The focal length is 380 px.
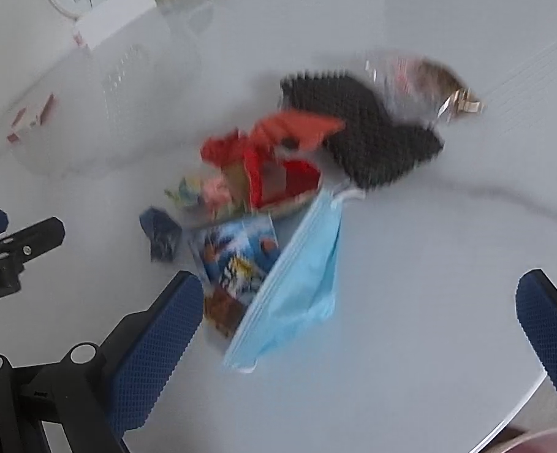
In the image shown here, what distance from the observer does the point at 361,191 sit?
32.1cm

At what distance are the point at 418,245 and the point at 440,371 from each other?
0.332ft

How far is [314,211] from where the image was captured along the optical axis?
0.27 meters

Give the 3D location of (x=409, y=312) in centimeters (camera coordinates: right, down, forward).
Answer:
(9.4, 6.6, 26.5)

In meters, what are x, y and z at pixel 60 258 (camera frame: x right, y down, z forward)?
(-0.292, 0.052, 0.444)

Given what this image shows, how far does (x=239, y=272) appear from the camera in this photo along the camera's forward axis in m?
0.29

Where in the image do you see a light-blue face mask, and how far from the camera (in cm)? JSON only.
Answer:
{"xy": [299, 286], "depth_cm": 26.1}

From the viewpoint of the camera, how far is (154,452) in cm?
28.8

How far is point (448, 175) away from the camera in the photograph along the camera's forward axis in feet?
0.98

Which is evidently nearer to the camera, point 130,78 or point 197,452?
point 197,452

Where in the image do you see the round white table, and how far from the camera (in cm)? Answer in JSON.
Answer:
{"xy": [483, 255], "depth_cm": 26.0}

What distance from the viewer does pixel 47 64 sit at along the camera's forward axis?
80.2cm

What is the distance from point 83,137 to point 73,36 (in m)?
0.45

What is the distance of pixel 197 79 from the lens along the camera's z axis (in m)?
0.51

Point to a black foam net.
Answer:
(366, 127)

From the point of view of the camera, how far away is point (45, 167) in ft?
1.87

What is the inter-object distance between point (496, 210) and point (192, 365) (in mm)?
288

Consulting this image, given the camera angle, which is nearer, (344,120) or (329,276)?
(329,276)

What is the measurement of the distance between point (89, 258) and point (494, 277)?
0.42 metres

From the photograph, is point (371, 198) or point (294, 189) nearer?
point (294, 189)
